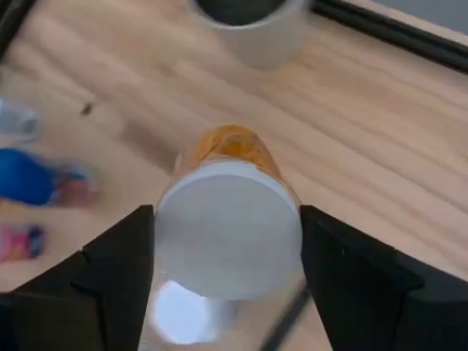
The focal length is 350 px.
### To center the white cap seen at x=226, y=231 on the gripper's axis, what sideways and vertical motion is required? (Unit: inches) Reply in plain English.
Approximately 0.0 in to the left and 0.1 in down.

### What depth does the camera see the white cap seen at x=226, y=231 at? (Unit: inches) Reply in plain English.
It's 4.2 in away.

